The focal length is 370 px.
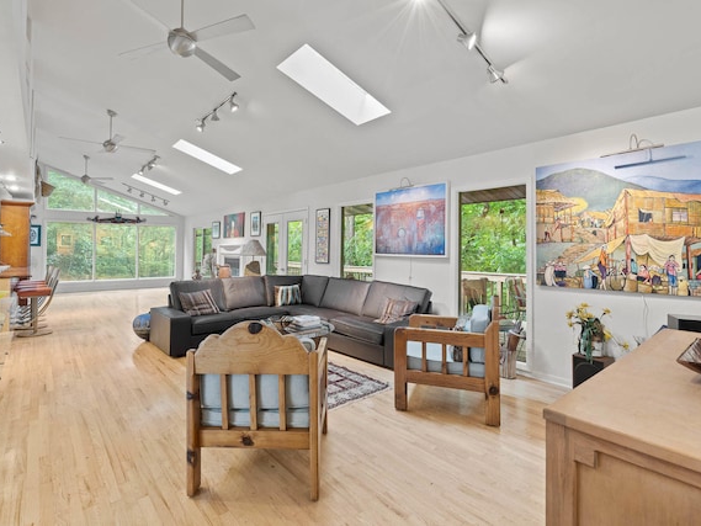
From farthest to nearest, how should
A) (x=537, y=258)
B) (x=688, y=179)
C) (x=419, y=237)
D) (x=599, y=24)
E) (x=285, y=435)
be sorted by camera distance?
1. (x=419, y=237)
2. (x=537, y=258)
3. (x=688, y=179)
4. (x=599, y=24)
5. (x=285, y=435)

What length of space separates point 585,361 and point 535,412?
0.68 metres

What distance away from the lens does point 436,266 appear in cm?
460

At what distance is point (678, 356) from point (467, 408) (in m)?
1.88

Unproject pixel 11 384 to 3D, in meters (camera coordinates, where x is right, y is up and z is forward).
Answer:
(-3.17, -1.14, 3.31)

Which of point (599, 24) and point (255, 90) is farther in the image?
point (255, 90)

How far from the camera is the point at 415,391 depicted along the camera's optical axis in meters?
3.38

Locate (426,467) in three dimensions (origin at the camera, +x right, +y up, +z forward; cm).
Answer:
(45, -121, 218)

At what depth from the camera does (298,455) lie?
7.57ft

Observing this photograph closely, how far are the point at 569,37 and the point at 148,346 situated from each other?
17.6 feet

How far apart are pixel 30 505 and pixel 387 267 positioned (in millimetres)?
4200

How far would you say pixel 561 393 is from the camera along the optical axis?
3393mm

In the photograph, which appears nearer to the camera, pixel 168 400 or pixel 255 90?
pixel 168 400

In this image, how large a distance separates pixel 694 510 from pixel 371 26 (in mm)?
3127

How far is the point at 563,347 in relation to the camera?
3576 mm

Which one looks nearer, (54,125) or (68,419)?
(68,419)

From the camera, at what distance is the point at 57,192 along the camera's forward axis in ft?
31.9

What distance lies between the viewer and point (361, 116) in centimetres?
411

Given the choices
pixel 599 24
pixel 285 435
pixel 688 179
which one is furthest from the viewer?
pixel 688 179

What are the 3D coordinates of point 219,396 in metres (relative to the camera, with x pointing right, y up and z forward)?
(-0.68, -0.69, 1.86)

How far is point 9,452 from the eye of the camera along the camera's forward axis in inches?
87.1

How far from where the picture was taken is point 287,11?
282 cm

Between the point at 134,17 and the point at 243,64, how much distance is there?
3.18ft
